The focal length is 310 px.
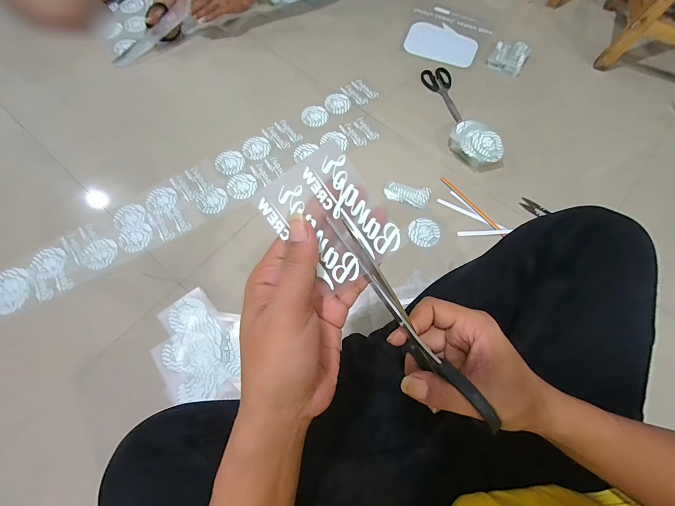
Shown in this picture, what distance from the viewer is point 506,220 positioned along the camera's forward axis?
68.9 cm

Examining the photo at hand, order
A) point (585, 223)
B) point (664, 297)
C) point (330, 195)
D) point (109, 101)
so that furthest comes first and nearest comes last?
1. point (109, 101)
2. point (664, 297)
3. point (585, 223)
4. point (330, 195)

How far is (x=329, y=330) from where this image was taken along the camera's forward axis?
234 millimetres

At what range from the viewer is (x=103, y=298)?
0.596 m

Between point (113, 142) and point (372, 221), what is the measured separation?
131.9 centimetres

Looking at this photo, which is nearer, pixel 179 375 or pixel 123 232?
pixel 179 375

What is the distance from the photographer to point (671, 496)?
26.2cm

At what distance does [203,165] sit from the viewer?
0.711 meters

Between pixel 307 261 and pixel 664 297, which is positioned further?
pixel 664 297

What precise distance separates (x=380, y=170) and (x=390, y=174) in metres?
0.026

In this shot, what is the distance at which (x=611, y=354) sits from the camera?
36.1 centimetres

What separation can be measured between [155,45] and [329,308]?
3.265 feet

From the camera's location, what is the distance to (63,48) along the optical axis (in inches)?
39.51

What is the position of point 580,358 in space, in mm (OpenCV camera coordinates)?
(294, 128, 372)

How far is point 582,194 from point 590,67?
17.08 inches

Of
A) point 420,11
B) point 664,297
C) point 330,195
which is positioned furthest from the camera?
point 420,11

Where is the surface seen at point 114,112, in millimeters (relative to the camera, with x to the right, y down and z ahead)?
(-822, -517, 1135)

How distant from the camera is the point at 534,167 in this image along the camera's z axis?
0.719m

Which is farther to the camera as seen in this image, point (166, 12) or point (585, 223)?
point (166, 12)

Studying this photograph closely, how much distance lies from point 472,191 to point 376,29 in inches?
21.75

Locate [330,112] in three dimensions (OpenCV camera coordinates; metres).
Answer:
(-0.019, -0.357, 0.781)

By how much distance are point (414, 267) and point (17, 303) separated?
78.1cm

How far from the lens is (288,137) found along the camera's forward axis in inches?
29.53
